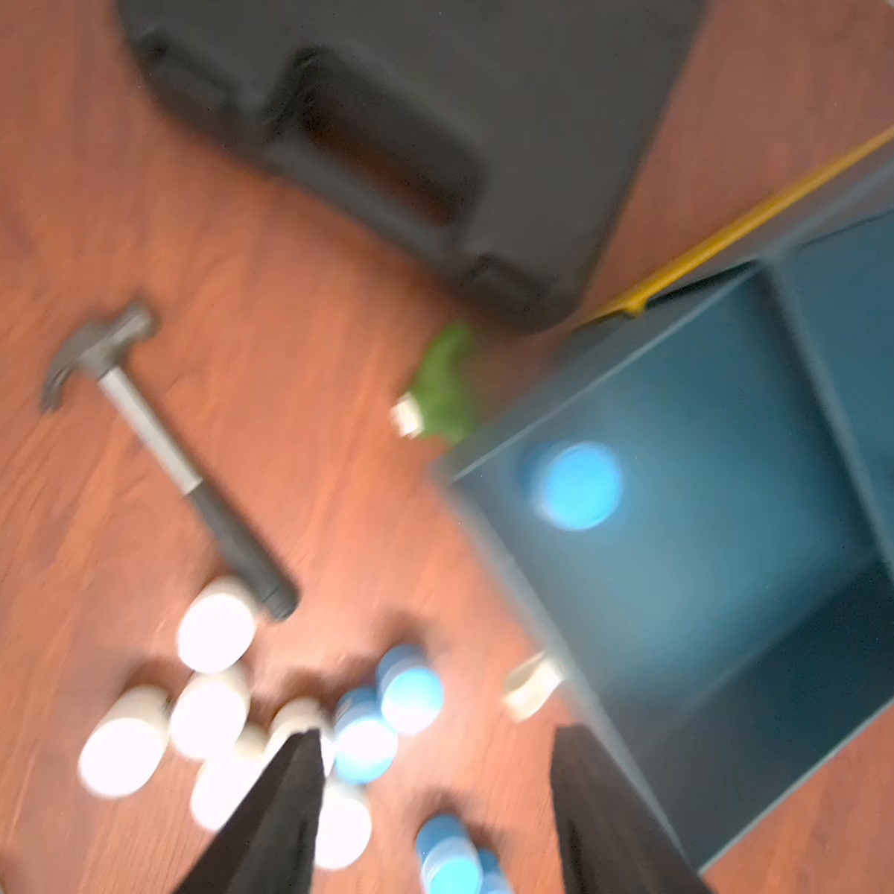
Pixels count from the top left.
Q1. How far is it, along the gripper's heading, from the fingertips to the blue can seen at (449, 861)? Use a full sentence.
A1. Depth-wise, along the approach, the blue can seen at (449, 861) lies in front of the fingers by 9.8 cm.

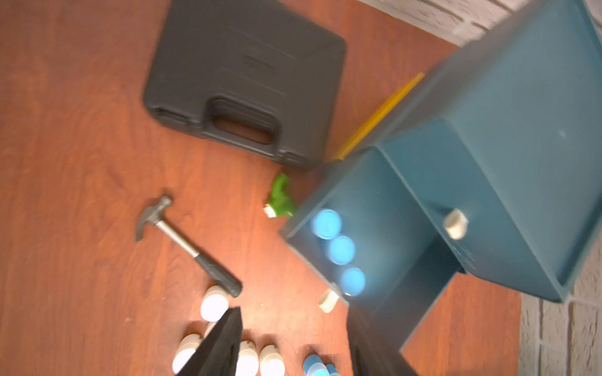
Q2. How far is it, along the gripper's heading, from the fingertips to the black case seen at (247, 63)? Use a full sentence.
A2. Depth-wise, along the approach, the black case seen at (247, 63) lies in front of the fingers by 25.2 cm.

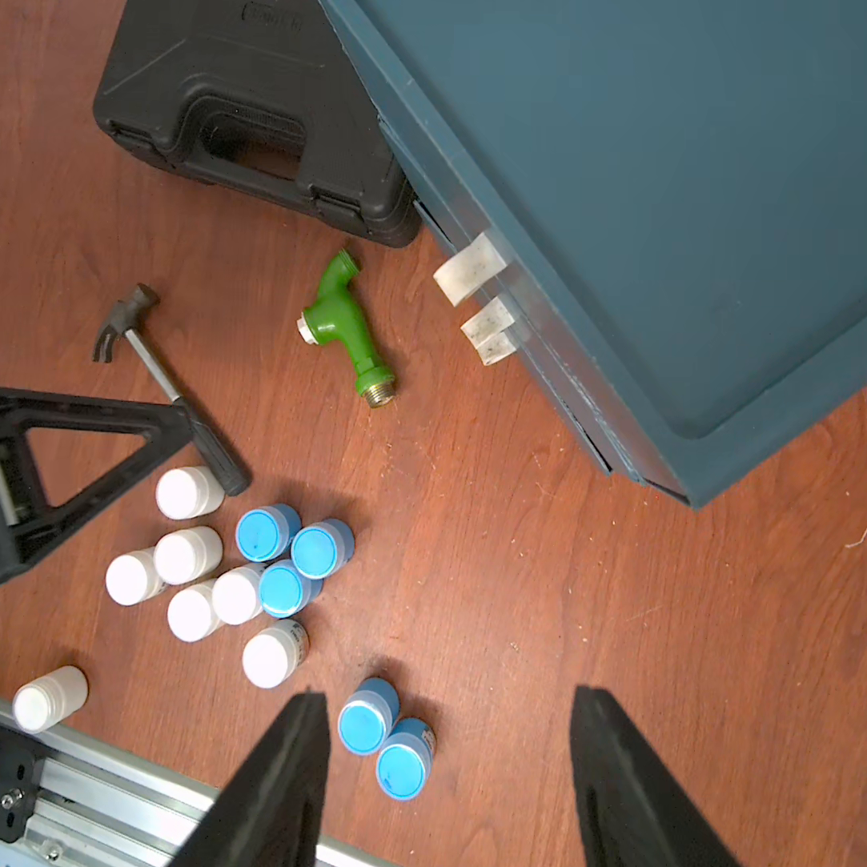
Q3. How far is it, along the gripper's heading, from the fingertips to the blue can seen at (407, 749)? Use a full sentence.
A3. Depth-wise, along the approach, the blue can seen at (407, 749) lies in front of the fingers by 15.6 cm.

